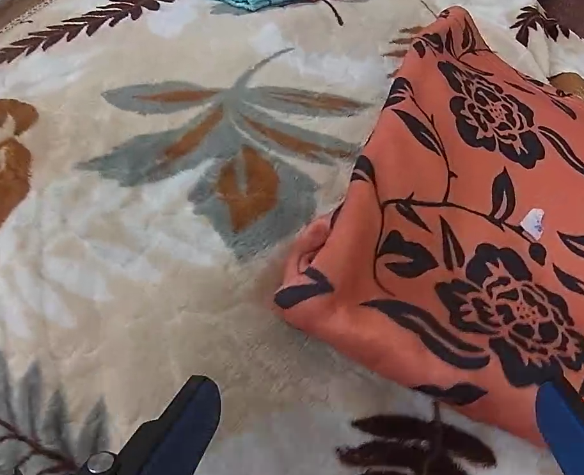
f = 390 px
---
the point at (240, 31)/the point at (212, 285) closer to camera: The point at (212, 285)
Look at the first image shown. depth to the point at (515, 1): 12.2in
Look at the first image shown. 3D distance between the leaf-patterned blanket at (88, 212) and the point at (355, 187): 4.9in
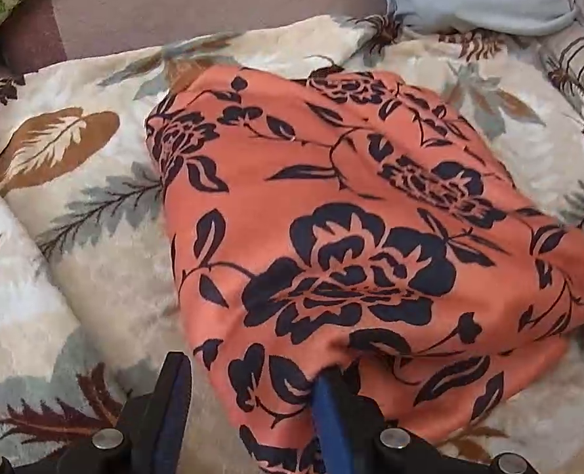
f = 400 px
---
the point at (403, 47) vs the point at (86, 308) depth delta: 9.1in
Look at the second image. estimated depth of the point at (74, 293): 9.0in
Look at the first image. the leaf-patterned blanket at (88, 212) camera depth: 6.7in
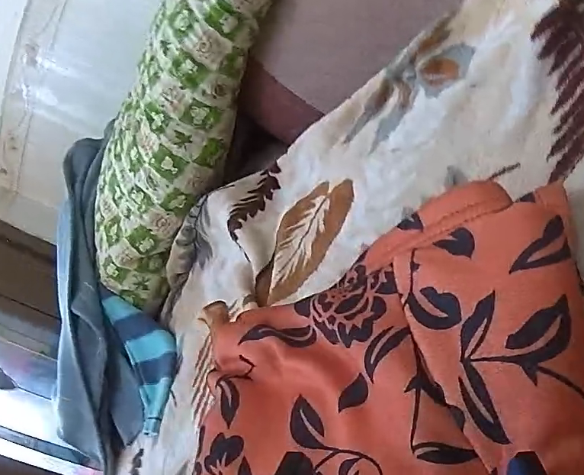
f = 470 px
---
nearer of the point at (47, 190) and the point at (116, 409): The point at (116, 409)
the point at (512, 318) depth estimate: 5.2in
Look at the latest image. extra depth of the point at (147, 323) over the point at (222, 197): 3.6in
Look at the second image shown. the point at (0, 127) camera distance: 13.0in
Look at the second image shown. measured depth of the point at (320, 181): 7.1in
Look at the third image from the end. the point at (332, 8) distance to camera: 11.1in
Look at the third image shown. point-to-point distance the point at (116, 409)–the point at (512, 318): 27.2in
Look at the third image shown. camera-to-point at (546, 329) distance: 4.8in
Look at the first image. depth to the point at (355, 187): 5.8in
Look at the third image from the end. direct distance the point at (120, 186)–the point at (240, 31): 6.0in
